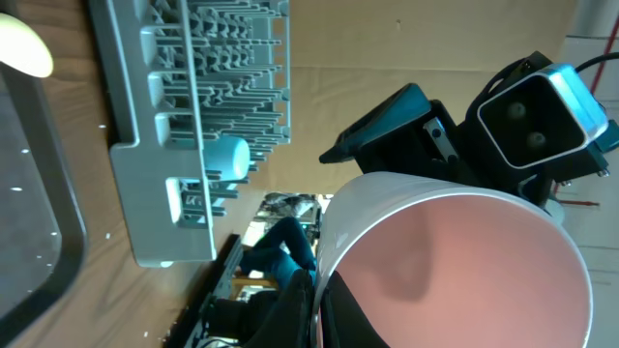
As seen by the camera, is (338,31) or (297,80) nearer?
(338,31)

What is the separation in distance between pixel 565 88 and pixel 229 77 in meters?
0.53

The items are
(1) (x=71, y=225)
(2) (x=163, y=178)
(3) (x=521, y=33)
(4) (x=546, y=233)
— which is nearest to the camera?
(4) (x=546, y=233)

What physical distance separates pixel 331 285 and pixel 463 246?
6.2cm

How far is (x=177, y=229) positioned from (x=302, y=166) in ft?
2.21

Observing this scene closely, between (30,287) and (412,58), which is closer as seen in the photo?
(30,287)

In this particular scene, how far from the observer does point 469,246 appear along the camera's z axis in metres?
0.11

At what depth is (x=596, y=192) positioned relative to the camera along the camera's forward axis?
105.12 inches

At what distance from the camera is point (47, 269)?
0.26 m

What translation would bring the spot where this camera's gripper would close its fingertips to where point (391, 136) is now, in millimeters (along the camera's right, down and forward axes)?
(54, -59, 115)

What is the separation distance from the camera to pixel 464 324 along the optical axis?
0.11 metres

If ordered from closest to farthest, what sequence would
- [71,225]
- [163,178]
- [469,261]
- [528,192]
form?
1. [469,261]
2. [528,192]
3. [71,225]
4. [163,178]

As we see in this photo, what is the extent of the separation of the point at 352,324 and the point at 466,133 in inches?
6.33

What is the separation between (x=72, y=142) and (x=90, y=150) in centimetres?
2.2

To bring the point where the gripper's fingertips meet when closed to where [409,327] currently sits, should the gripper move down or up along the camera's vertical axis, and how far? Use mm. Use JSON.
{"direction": "down", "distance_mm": 25}

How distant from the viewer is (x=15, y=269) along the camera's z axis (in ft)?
0.78

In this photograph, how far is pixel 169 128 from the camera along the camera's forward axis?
329 mm

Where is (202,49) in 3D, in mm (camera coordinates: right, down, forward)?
(-169, -193, 485)

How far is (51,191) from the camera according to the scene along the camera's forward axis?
0.26 m

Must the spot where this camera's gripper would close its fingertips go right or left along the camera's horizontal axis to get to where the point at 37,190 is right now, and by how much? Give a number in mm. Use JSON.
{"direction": "left", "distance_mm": 221}

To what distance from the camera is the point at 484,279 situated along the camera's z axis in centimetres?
10.9

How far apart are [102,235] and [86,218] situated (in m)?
0.03

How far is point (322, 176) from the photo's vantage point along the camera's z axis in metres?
1.02

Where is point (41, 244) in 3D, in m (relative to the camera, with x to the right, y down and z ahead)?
(-0.224, 0.058, 0.257)

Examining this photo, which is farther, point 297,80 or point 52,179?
point 297,80

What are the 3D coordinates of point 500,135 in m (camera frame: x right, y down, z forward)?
(0.104, -0.021, 0.171)

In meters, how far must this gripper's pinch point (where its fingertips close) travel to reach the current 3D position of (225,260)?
0.59
